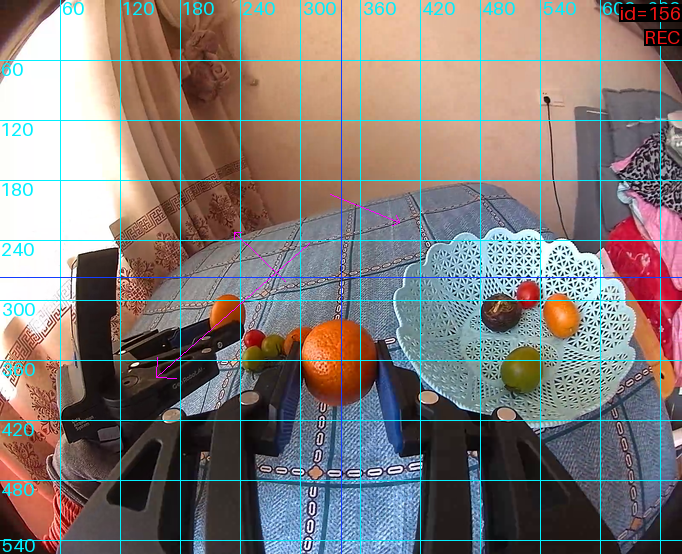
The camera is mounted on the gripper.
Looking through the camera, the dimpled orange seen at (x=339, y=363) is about 0.099 metres away.
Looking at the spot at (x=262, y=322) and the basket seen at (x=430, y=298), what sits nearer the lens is the basket seen at (x=430, y=298).
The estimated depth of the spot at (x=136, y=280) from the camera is 0.513 metres.
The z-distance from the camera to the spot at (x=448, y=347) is 0.209 metres.
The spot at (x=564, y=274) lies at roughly 0.195 metres from the camera.
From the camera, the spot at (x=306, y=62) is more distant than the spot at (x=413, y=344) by 0.656 metres.
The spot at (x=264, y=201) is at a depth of 1.262 metres.
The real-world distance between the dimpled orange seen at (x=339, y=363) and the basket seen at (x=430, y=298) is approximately 0.164 metres.
